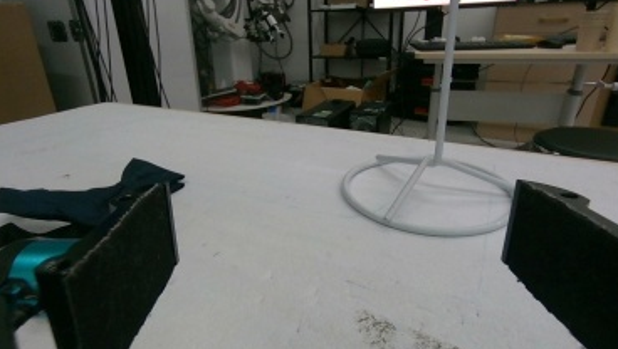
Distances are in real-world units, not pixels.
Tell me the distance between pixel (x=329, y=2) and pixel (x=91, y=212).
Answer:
Around 3.24 m.
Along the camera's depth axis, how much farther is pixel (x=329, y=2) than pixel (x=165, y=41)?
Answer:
Around 0.77 m.
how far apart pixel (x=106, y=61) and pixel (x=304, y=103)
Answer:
Around 1.77 m.
